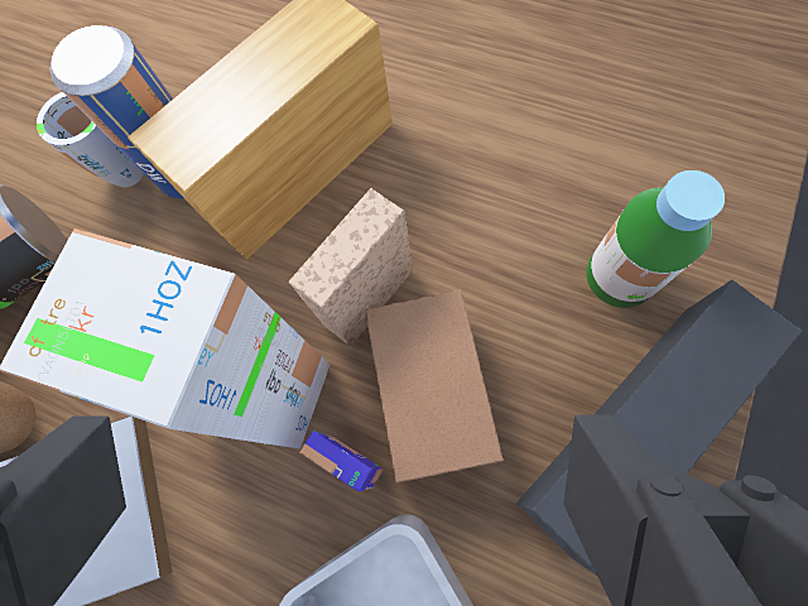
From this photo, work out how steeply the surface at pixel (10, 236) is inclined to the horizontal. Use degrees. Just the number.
41
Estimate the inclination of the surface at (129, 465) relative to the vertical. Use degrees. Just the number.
90
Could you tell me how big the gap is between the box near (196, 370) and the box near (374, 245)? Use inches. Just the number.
0.8
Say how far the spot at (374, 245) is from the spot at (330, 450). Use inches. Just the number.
4.8
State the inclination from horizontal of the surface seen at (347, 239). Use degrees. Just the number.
0
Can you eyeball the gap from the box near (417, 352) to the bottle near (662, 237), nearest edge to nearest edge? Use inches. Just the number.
3.9
